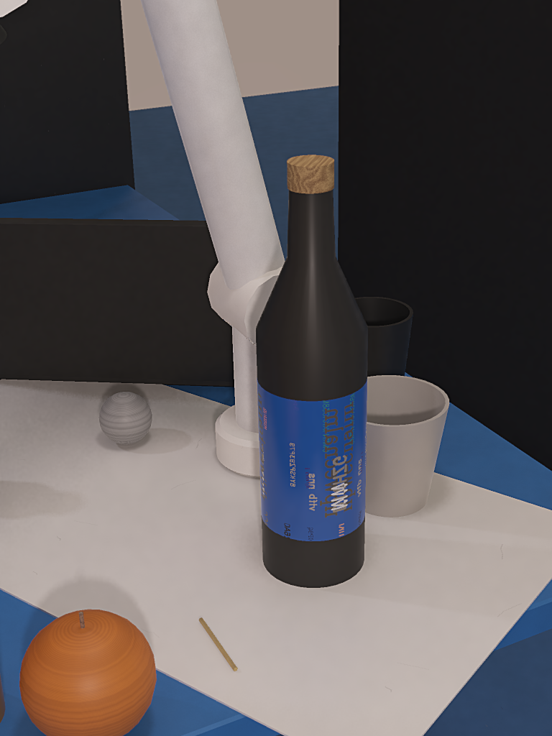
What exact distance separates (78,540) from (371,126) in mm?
1707

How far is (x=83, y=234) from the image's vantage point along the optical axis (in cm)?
95.5

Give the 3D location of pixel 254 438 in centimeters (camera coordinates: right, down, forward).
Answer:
(-1.8, 5.9, 91.2)

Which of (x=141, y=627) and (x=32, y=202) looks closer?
(x=141, y=627)

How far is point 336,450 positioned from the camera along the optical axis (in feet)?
2.419

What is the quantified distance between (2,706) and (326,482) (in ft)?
0.827

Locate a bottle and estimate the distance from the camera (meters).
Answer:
[312, 397], 0.717 meters

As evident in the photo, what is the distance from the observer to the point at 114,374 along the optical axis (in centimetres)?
108.9

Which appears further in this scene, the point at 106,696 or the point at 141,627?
the point at 141,627

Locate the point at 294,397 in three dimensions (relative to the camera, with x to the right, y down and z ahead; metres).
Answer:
(0.012, 0.019, 0.719)

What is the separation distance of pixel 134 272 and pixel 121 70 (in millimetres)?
817

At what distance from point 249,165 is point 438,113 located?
4.628 feet

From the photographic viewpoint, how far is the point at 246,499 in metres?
0.892

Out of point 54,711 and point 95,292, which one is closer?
point 54,711

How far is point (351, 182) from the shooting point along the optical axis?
8.207 feet

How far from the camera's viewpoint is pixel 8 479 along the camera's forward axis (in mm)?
929

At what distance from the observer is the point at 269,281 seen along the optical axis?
2.789 ft

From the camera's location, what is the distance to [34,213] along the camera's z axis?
1.641 meters
